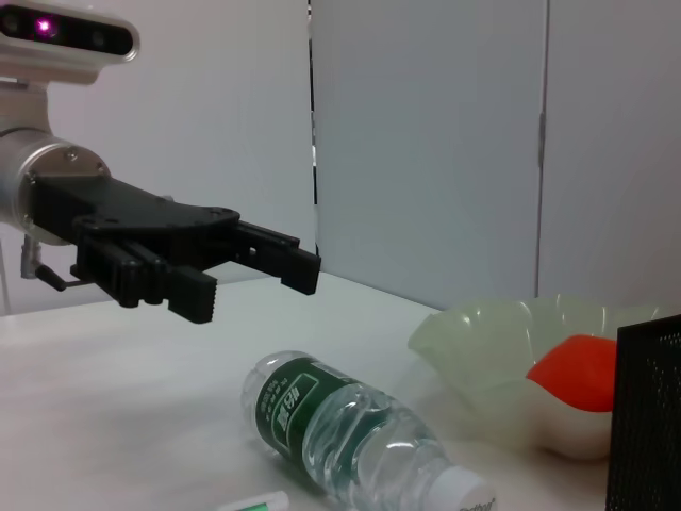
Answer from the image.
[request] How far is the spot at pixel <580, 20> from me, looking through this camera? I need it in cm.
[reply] Close to 53.0 centimetres.
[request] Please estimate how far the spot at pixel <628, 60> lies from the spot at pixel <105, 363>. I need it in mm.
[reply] That's roughly 500 millimetres.
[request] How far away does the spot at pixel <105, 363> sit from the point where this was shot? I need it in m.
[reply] I'd estimate 0.575 metres.
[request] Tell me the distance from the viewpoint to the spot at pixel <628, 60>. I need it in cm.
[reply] Roughly 49.9 centimetres from the viewpoint.
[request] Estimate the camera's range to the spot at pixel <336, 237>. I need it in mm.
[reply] Maybe 890 millimetres.
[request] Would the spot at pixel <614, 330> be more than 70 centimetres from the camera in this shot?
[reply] No.
